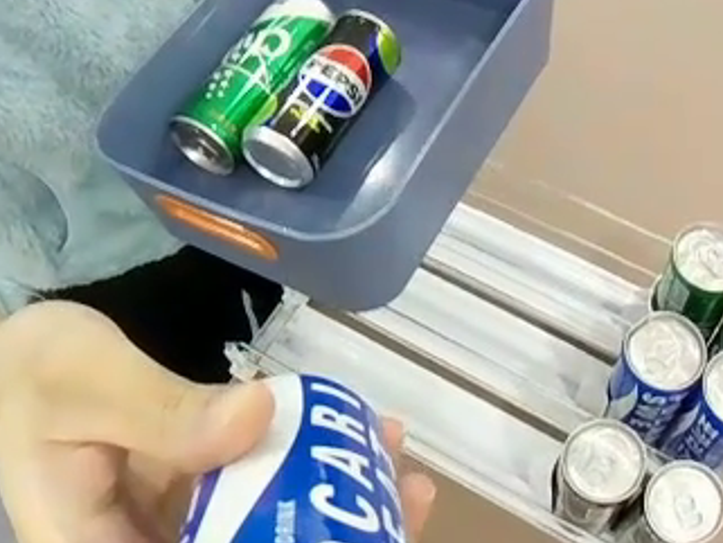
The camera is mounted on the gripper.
What's the range from the camera to the green can seen at (255,75)? I need it in meters. Just the number.
0.492

i need the depth for the spot at pixel (663,417)
I need it in meters. Just the number.
0.502

What distance separates the spot at pixel (215,541) from the green can seen at (255,75)? I need it in meters. Just the number.
0.392

